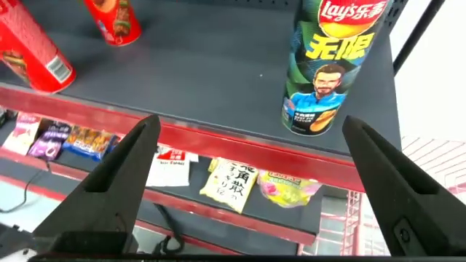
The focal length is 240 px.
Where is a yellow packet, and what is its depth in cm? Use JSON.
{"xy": [227, 188], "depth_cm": 68.2}
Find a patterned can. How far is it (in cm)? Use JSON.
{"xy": [112, 12], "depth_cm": 38.8}
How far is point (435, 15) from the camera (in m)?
0.560
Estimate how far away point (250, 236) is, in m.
0.999
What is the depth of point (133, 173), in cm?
9.6
